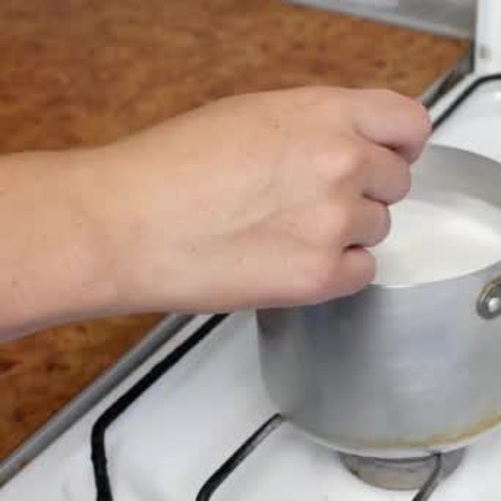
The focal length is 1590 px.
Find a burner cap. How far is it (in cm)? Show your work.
Pixel: (400, 469)
Endpoints: (350, 470), (456, 468)
Span in pixels = √((456 − 350)² + (470 − 468)²) = 106 px
Actual span ≈ 6.3 cm
Distance from the camera = focal length × actual span / span in pixels = 1590 × 6.3 / 106 = 94.5 cm
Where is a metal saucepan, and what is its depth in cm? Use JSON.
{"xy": [459, 330], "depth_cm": 84.9}
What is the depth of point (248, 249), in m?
0.808
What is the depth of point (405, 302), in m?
0.831
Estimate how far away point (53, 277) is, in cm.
78.9
